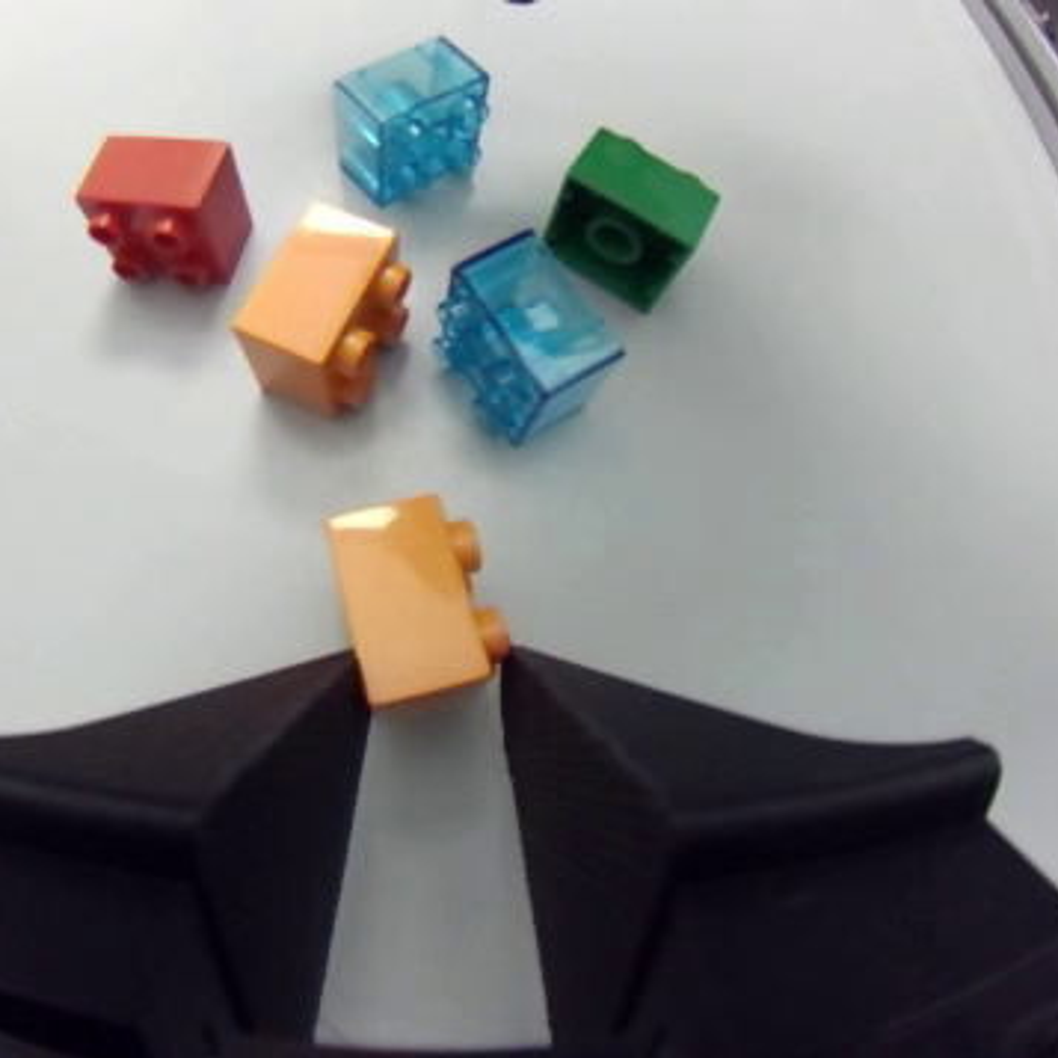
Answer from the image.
Q: What does the orange brick measure across? Use meters. Tell me briefly.
A: Something like 0.020 m.
Q: Quick one: depth of the orange brick? Use meters. Tell me briefly.
A: 0.098 m or so.
Q: Sanity check: how long is the orange brick really? Use meters. Answer in a sentence.
A: I'd put the orange brick at 0.029 m.
